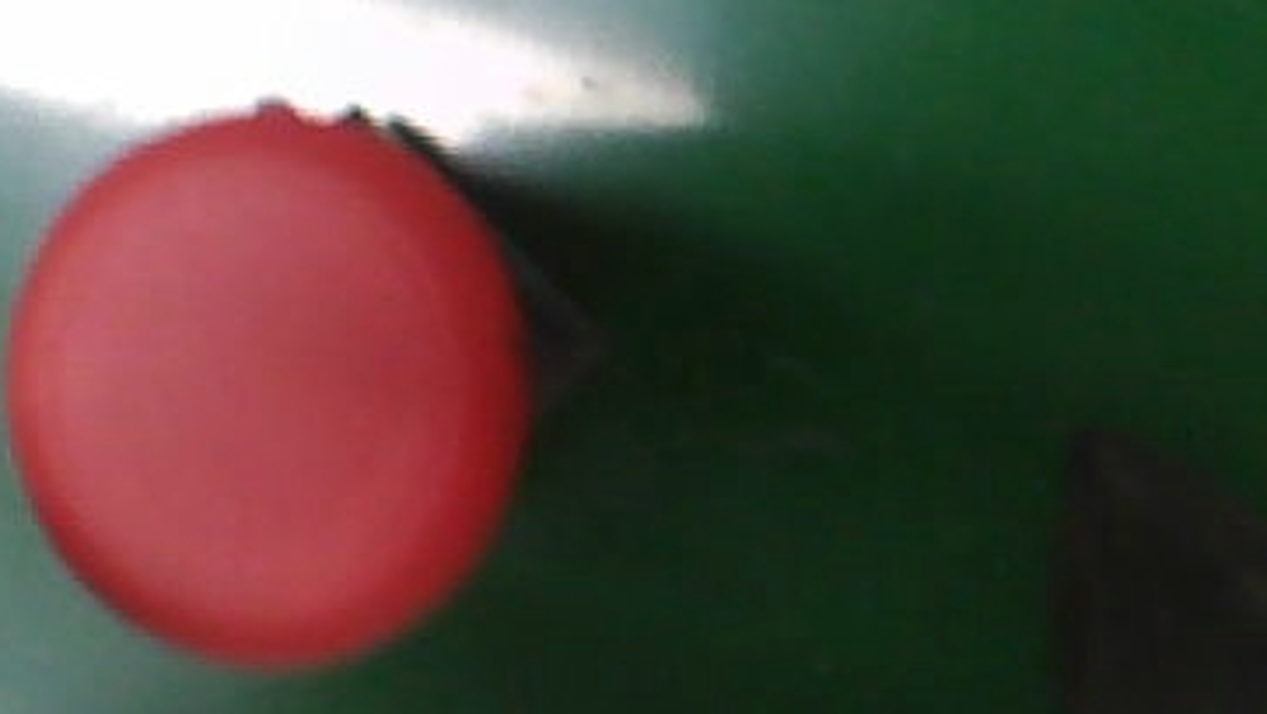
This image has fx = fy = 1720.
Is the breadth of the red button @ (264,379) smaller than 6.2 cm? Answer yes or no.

yes

